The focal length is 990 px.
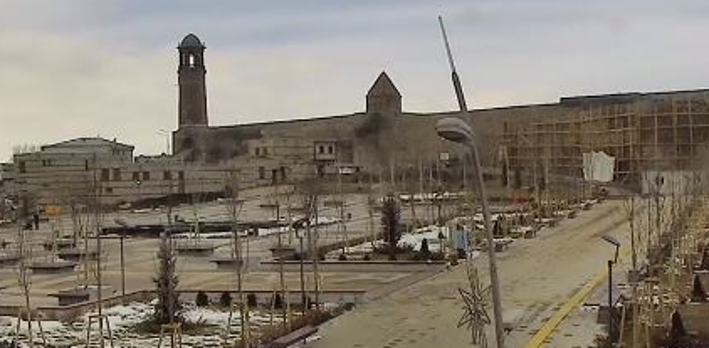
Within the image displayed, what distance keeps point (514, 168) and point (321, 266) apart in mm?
45302

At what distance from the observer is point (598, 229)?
36.5 metres

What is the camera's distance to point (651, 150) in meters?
57.4

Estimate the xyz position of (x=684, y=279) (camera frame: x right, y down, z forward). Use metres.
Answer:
(6.85, 2.20, 20.64)

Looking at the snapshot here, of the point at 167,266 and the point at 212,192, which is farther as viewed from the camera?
the point at 212,192

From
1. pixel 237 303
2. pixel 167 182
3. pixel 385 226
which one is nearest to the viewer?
pixel 237 303

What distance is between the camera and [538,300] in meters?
20.1

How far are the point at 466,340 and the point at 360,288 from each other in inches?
276

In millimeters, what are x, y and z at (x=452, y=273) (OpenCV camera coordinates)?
(2548, 2572, 25773)

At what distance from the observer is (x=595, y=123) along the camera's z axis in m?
67.0

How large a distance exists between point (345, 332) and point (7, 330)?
247 inches

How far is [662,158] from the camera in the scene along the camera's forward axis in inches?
2136

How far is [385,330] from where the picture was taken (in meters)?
17.5

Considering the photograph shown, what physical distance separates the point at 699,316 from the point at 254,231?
27296 millimetres

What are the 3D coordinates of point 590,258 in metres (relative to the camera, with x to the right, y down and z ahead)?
(6.47, 2.30, 27.25)

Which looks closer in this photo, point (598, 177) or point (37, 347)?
point (37, 347)

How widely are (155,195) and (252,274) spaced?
159 ft

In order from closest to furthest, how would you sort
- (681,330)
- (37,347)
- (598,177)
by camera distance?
(681,330) < (37,347) < (598,177)

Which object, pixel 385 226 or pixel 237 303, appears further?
pixel 385 226

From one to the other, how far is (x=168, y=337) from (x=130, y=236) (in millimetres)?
27961

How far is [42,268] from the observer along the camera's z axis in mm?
29187

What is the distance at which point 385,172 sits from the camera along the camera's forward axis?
76.2 m

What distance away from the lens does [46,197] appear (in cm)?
7049
